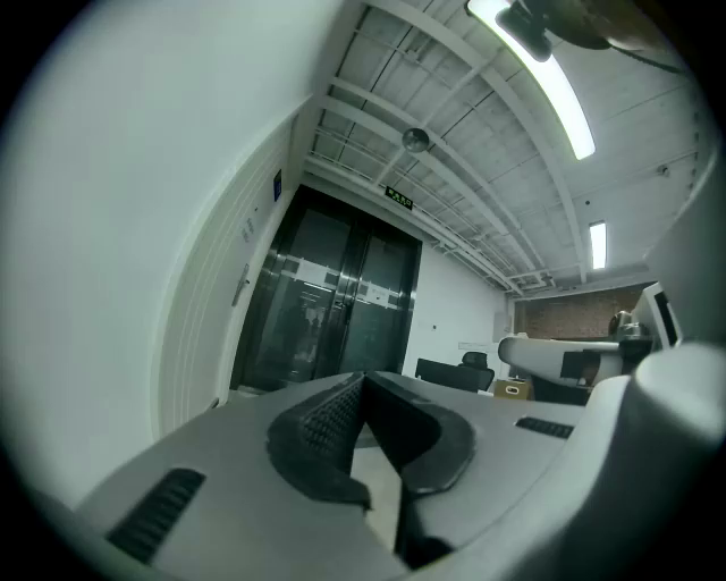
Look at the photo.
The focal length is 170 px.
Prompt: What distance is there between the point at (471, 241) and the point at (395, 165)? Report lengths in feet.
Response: 5 ft.

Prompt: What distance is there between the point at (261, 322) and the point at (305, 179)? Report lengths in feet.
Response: 6 ft.

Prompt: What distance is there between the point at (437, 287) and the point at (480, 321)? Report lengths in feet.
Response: 4 ft.

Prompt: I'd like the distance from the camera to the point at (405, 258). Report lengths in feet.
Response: 8 ft.

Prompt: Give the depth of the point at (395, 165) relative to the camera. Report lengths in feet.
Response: 5 ft.

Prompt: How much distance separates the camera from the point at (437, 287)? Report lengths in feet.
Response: 8 ft.

